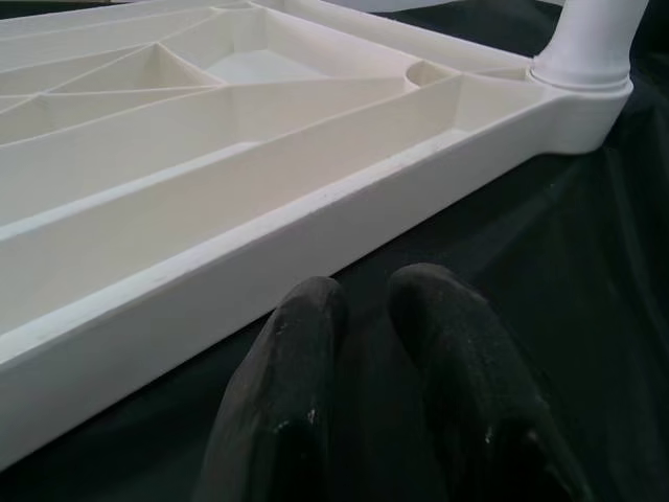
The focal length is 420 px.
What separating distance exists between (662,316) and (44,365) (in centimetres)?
16.1

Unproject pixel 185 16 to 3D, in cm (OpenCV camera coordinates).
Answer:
(-9.5, -14.4, 27.0)

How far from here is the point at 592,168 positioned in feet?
0.650

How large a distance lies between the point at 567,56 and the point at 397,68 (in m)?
0.079

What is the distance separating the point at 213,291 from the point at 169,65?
6.87 inches

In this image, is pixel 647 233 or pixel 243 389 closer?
pixel 243 389

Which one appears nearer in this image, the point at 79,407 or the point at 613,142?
the point at 79,407

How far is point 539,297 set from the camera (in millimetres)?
137

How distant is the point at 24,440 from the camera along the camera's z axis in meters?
0.089

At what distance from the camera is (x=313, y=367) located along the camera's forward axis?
0.063m

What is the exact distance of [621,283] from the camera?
138mm

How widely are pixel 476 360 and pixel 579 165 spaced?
0.175 m

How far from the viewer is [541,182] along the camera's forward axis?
0.189 metres

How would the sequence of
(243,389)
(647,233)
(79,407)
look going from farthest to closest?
(647,233), (79,407), (243,389)

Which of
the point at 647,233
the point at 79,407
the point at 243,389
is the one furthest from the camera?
the point at 647,233

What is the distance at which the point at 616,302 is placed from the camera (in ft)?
0.433

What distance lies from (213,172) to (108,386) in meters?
0.068

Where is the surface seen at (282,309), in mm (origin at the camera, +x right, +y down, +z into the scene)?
(-9, 12, 77)

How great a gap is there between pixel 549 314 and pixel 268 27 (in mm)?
259

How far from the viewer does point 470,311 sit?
0.074 m

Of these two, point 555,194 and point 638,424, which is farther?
point 555,194

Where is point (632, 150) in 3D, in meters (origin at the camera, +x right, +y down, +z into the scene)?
(0.140, -0.043, 0.197)

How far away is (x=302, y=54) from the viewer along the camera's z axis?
0.275 meters
